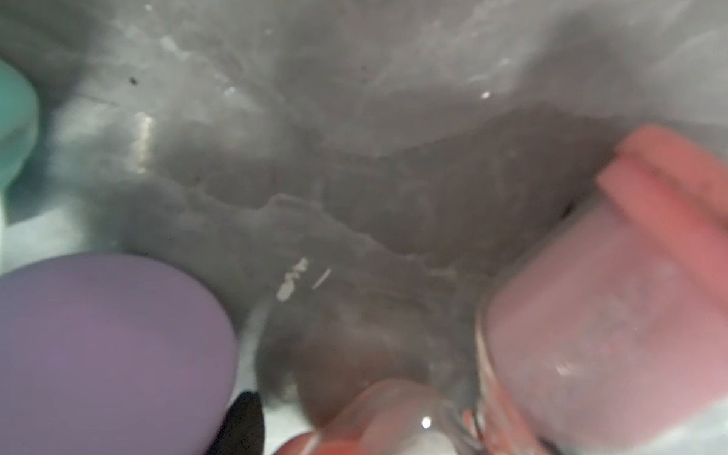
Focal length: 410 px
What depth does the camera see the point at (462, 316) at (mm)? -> Close to 87 millimeters.
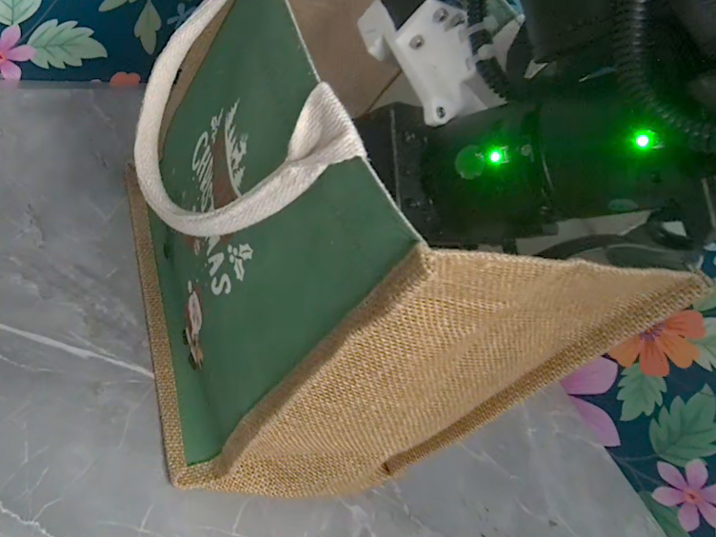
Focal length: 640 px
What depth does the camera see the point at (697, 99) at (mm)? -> Close to 246 millimeters.
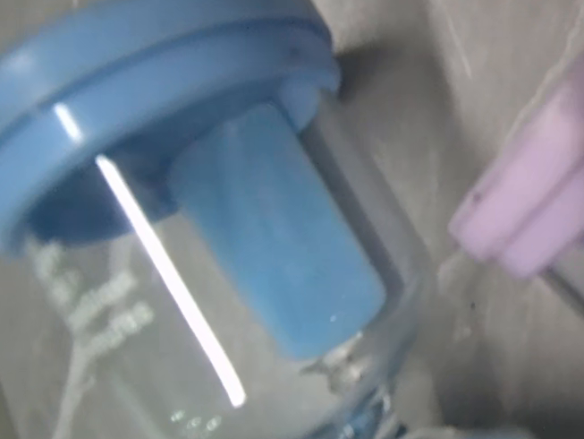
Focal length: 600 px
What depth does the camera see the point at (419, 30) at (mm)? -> Close to 89 millimeters.
